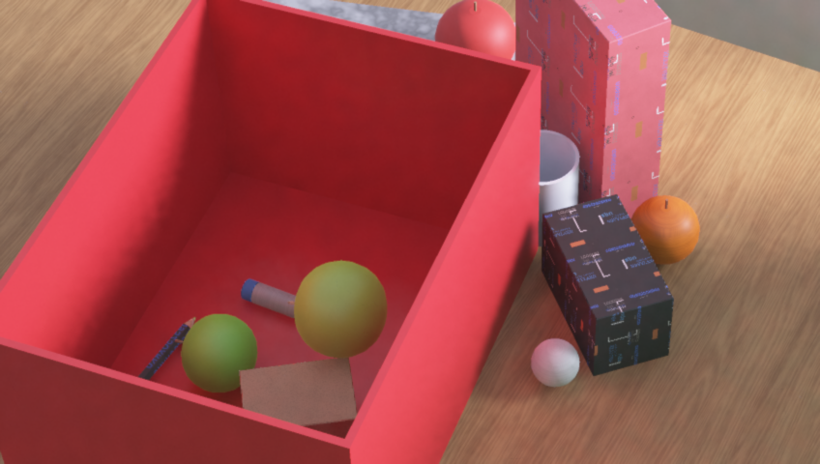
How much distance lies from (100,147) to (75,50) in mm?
426

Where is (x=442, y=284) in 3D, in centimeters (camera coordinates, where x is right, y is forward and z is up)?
(2.4, 152.4, -3.9)

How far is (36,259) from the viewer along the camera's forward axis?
1546 mm

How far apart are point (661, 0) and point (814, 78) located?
31.5 cm

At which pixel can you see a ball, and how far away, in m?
(555, 362), 1.679 m

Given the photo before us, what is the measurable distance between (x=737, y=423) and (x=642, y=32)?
0.327 m

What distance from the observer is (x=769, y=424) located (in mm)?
1674

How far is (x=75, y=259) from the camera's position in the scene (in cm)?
161.3

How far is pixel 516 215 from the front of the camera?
1.697 meters

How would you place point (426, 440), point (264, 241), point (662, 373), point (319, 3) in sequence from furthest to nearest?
point (319, 3) → point (264, 241) → point (662, 373) → point (426, 440)

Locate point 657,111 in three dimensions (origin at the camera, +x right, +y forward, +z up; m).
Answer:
(0.209, 1.741, 0.102)

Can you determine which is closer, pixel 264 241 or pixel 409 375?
pixel 409 375

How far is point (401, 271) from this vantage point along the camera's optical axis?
1.794 metres

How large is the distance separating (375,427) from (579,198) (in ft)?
1.499

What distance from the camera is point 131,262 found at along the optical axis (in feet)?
5.639

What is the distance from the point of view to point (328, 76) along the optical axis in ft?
5.707

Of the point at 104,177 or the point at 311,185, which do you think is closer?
the point at 104,177

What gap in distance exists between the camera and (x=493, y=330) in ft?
5.655
